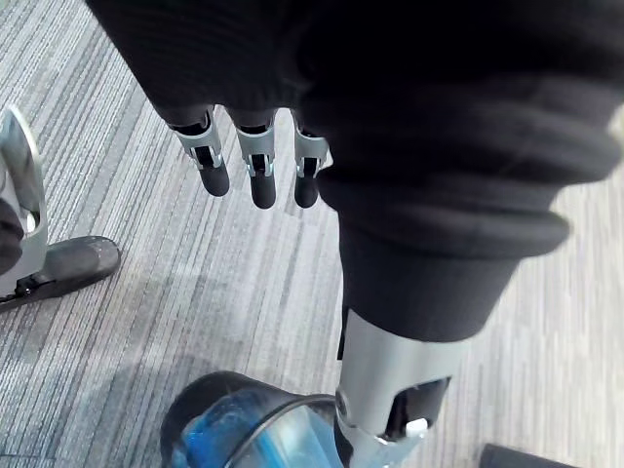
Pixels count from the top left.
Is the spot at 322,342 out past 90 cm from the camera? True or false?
False.

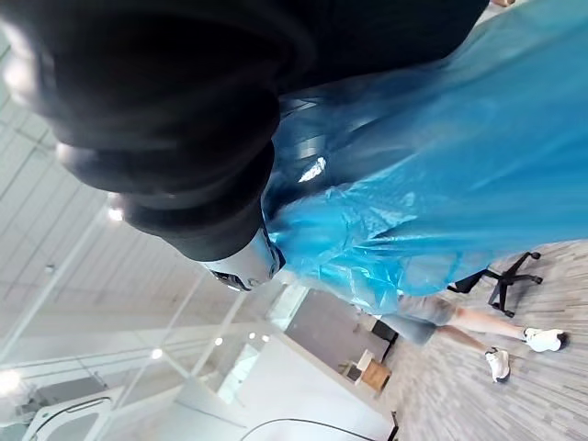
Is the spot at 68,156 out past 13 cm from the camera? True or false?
False.

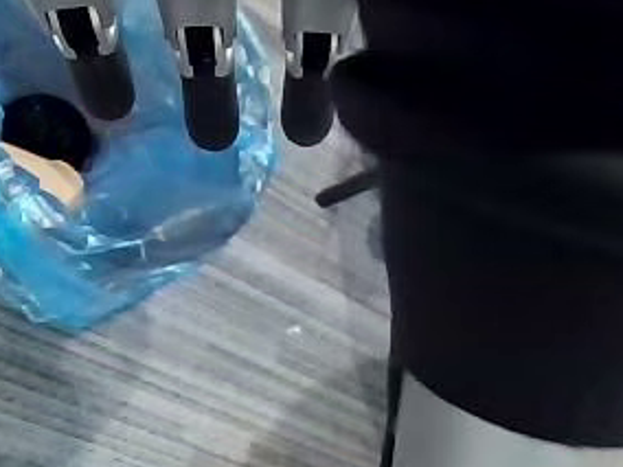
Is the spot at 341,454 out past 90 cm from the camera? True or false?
False.

